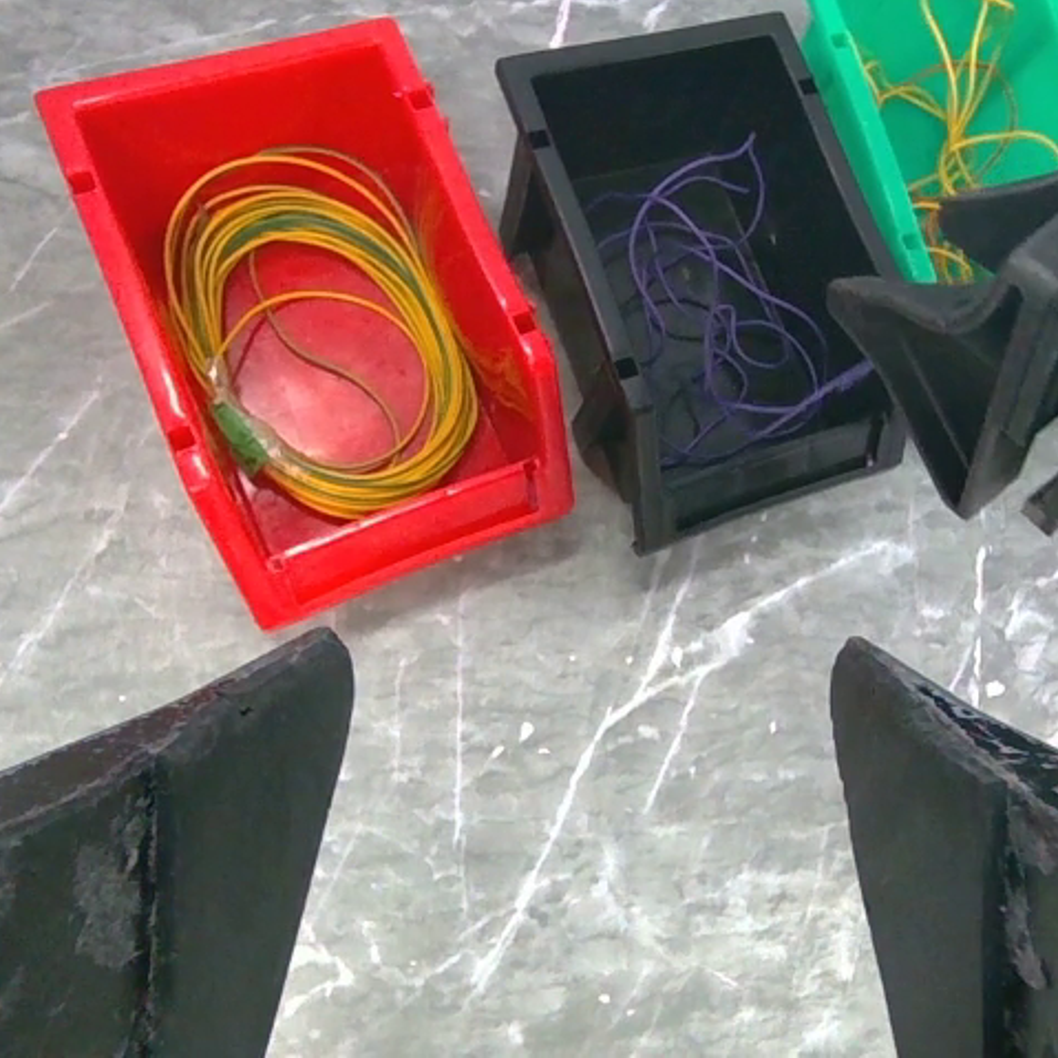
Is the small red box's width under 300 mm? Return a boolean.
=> True
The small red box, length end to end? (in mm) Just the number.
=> 183
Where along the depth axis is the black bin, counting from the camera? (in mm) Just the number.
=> 381
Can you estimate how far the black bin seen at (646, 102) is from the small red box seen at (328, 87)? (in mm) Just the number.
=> 123
